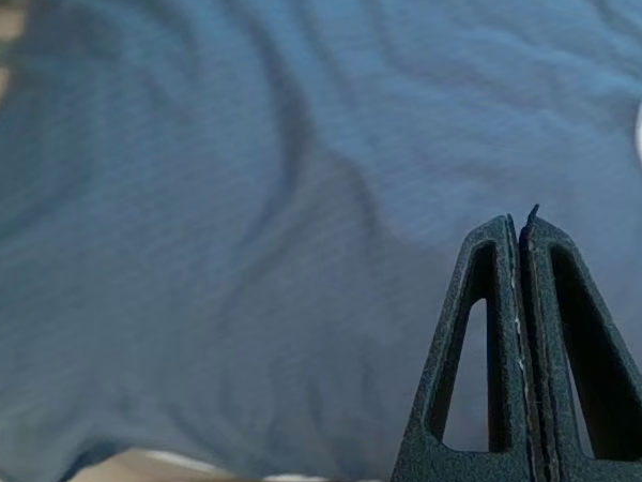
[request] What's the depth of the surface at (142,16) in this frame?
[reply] 16.0in
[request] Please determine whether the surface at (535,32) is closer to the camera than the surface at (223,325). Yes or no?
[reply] no
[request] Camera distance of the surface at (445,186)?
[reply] 16.5in
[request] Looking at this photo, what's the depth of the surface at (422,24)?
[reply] 18.1in
